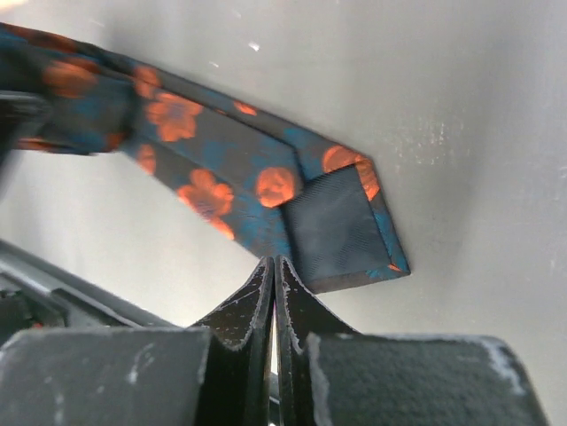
> Does point (135, 292) sit beyond the 0.5m mark from the camera? Yes or no?
no
> Depth estimate for point (450, 119), please. Use m. Roughly is fine.
0.14m
> distance from camera to point (383, 74) in m? Roughly is fine.
0.15m
> Point (301, 222): less than 0.4m from camera? Yes or no?
yes
